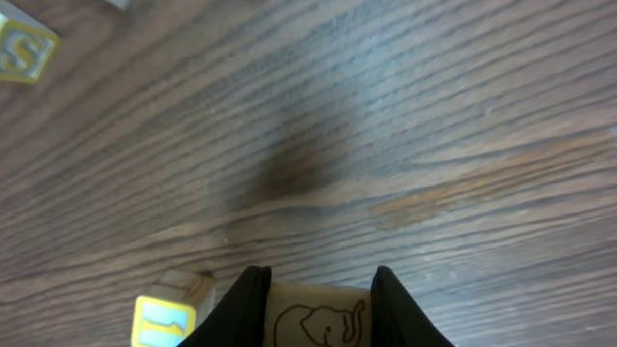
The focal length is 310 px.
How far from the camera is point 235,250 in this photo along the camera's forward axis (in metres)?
0.175

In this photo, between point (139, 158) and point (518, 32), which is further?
point (139, 158)

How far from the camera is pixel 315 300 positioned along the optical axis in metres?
0.085

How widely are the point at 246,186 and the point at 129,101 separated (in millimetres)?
77

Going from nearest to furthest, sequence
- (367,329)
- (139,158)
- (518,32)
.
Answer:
(367,329)
(518,32)
(139,158)

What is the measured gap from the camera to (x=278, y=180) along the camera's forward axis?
16.8 cm

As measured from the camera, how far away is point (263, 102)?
16.3cm

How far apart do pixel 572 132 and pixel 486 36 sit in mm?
65

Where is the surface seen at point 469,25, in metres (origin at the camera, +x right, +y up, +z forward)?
(0.078, 0.073, 0.152)

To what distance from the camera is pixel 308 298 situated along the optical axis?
0.085 metres

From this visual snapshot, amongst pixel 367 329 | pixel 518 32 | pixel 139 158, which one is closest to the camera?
pixel 367 329

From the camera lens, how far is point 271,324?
8.4cm

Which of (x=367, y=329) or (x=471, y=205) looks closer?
(x=367, y=329)

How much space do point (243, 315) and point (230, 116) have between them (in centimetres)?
11.8

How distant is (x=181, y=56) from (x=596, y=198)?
227 millimetres

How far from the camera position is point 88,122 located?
17.0 centimetres

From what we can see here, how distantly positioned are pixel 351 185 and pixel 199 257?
0.095 meters

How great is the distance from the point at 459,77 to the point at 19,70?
0.220 meters

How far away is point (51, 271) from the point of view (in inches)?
7.23

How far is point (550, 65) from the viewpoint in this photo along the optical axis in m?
0.152

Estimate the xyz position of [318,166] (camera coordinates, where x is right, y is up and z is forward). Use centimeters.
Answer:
(0.5, 0.4, 16.6)

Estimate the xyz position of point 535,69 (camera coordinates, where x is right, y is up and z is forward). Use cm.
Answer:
(11.1, 5.1, 15.3)
